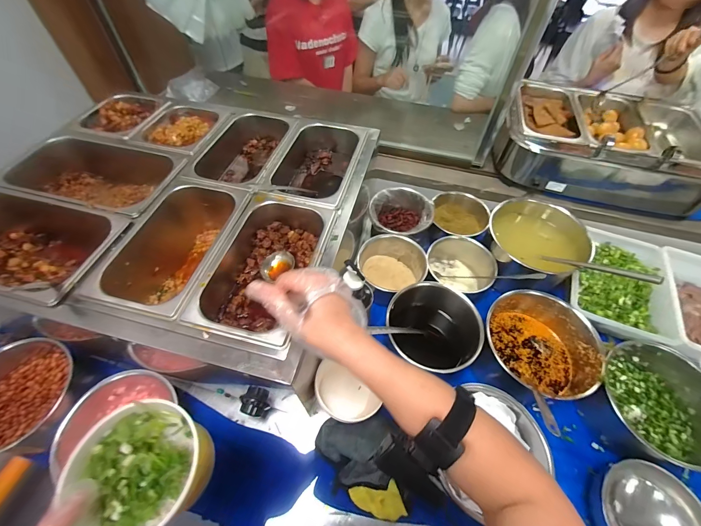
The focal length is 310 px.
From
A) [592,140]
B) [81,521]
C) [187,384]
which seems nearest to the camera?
[81,521]

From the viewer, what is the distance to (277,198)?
546 millimetres

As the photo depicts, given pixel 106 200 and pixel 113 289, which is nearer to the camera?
pixel 113 289

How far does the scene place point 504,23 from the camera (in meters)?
1.018

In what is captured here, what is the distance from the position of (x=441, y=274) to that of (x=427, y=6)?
1.067m

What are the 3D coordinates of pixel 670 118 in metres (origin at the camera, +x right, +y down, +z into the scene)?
(0.987, -0.447, 0.946)

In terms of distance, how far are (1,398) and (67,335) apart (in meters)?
0.119

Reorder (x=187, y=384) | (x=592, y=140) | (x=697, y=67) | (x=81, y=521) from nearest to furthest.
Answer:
1. (x=81, y=521)
2. (x=187, y=384)
3. (x=592, y=140)
4. (x=697, y=67)

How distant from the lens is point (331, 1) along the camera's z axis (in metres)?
1.273

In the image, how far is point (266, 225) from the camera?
571 mm

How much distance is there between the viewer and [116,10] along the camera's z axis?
3.016ft

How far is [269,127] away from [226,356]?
2.042 feet

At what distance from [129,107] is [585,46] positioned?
1467 mm

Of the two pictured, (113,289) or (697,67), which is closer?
(113,289)

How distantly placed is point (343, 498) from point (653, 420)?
0.591m

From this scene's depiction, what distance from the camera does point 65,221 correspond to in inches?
23.73

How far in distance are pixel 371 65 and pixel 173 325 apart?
51.88 inches

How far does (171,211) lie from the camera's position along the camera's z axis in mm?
536

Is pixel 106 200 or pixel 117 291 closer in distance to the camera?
pixel 117 291

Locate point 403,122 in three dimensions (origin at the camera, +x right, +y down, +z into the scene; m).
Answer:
(0.214, -0.566, 1.233)

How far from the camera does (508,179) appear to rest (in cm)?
94.0

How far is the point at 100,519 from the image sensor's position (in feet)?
0.909

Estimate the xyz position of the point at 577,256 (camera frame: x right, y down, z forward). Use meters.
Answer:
(0.498, -0.015, 0.672)
